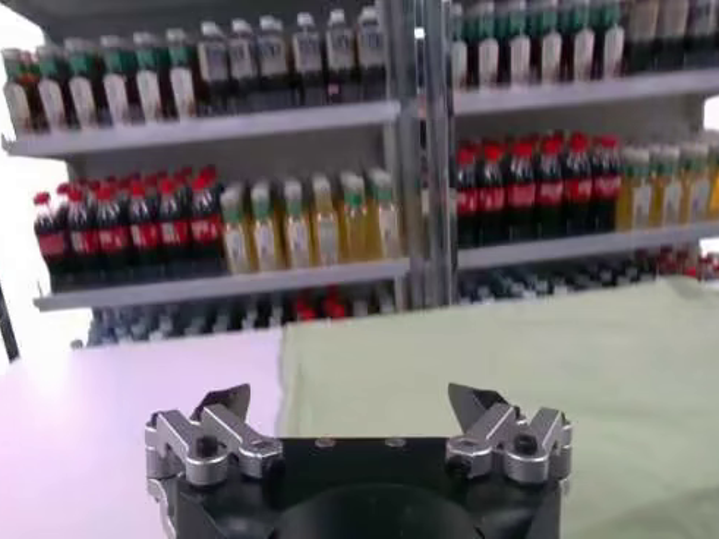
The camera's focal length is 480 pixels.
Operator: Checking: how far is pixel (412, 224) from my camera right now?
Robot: 1133 millimetres
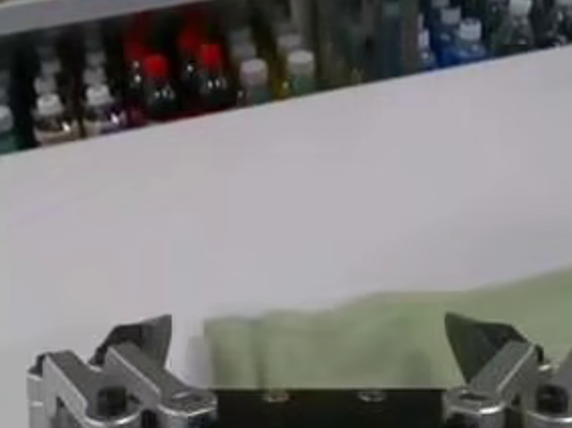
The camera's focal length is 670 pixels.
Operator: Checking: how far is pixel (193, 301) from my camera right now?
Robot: 267 millimetres
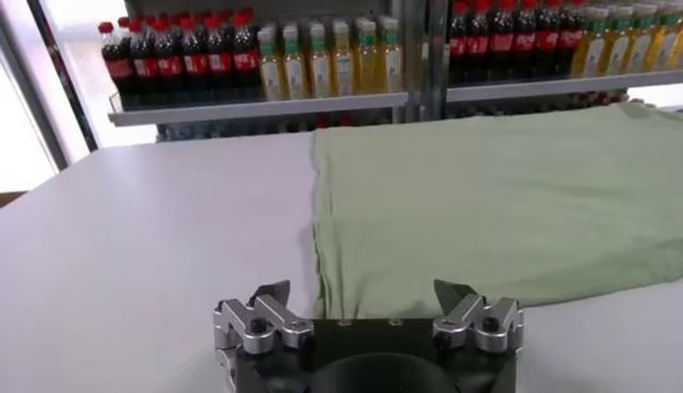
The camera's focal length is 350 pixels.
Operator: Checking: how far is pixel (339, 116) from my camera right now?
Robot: 1284 millimetres
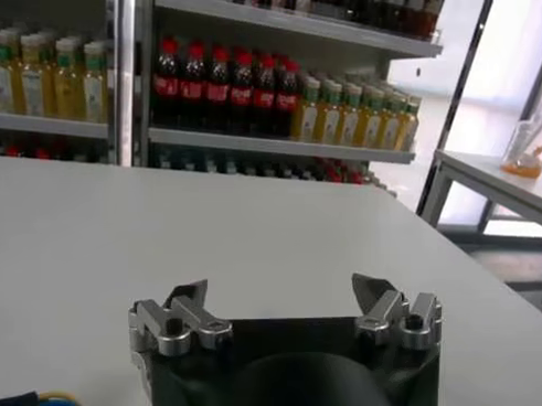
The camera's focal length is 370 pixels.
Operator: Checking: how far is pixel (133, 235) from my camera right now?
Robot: 392 millimetres
